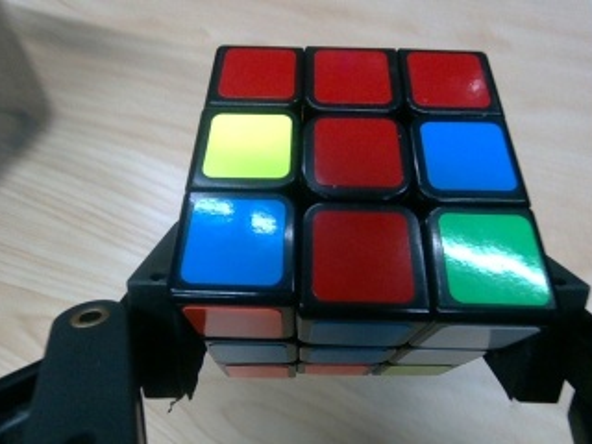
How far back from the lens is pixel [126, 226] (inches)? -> 7.8 inches
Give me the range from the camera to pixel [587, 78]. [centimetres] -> 26.6 centimetres
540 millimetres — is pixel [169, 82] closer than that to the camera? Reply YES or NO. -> YES
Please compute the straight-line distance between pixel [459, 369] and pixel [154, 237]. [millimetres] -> 148 millimetres
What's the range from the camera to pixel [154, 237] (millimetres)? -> 195 millimetres
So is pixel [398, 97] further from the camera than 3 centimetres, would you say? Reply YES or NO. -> YES
